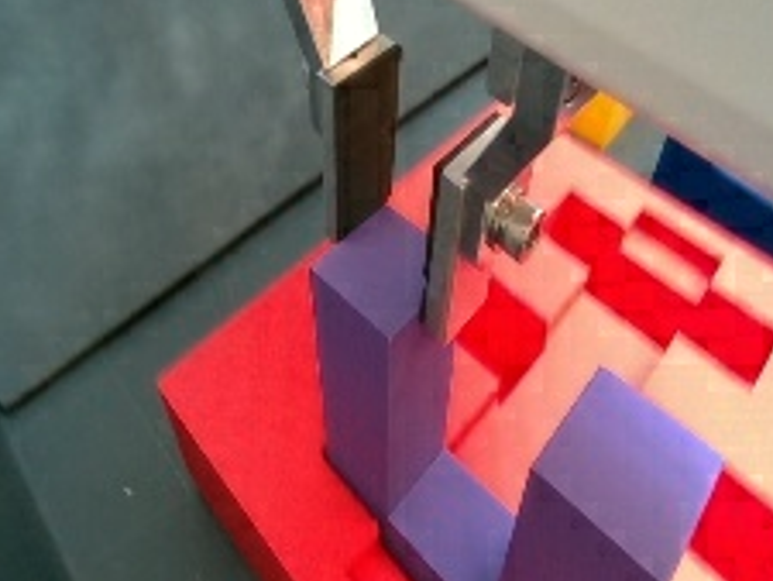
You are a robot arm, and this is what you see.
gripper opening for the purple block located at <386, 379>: 40 mm.
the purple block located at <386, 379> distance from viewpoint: 144 mm.
